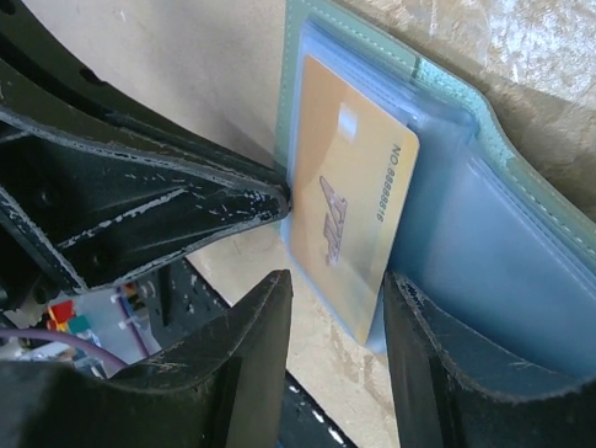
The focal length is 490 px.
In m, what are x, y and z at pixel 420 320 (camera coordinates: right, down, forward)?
(0.026, 0.020, 0.101)

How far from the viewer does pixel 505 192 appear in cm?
11.4

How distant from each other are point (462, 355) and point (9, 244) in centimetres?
15.6

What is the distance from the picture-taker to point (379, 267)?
0.149m

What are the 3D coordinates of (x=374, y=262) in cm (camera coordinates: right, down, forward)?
(2.4, 1.2, 15.1)

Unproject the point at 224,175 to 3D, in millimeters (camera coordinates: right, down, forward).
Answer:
(-25, -17, 169)

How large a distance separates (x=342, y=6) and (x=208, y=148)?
67 mm

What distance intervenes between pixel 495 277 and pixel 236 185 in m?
0.092

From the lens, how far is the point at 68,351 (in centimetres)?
70.3

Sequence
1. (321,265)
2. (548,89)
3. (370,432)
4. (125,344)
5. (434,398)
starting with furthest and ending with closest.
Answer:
(125,344) > (370,432) > (321,265) > (548,89) > (434,398)

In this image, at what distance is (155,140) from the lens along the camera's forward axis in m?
0.169

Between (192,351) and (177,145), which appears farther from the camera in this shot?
(177,145)

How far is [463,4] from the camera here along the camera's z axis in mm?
114

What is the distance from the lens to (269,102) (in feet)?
0.641

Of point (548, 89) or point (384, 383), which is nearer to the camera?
point (548, 89)

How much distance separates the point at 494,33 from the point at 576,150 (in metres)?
0.033

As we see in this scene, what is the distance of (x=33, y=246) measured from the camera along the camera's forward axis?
171 mm

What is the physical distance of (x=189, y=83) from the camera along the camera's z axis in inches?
9.77

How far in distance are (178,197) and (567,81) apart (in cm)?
12.7

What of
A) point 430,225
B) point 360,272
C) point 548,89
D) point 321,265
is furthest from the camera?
point 321,265

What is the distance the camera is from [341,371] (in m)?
0.214

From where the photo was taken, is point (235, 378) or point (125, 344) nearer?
point (235, 378)

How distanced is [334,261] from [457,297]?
49 millimetres
